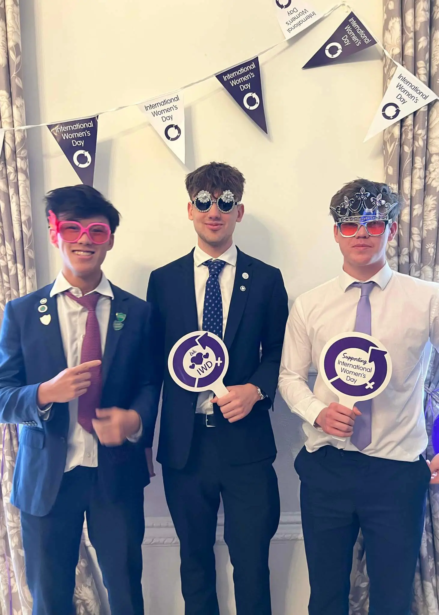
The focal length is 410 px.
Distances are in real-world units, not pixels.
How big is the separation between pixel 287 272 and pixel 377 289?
57 centimetres

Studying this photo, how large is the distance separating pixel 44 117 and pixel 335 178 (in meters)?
1.34

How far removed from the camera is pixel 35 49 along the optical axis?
1.81 m

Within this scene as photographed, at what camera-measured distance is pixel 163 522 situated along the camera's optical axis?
1.86 meters

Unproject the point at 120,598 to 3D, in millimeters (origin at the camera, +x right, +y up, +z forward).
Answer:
(-330, -967, 1358)

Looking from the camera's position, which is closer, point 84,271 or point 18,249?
point 84,271

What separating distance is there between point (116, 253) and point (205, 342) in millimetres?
769

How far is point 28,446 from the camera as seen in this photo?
1316mm

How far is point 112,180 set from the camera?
6.07 ft

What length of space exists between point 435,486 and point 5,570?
1.90m

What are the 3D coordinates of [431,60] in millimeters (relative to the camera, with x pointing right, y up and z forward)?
(893, 1042, 1725)

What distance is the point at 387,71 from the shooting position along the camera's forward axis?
69.5 inches

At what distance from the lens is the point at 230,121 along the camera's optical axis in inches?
72.5

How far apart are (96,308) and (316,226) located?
42.0 inches

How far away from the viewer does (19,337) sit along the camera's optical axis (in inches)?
51.9

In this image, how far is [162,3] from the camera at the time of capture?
179 cm

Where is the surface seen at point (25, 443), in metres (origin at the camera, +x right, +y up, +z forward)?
(-0.63, -0.44, 1.33)

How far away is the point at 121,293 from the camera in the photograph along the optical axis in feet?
4.53

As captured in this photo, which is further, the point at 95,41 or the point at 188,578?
the point at 95,41

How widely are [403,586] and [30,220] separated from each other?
1926 millimetres
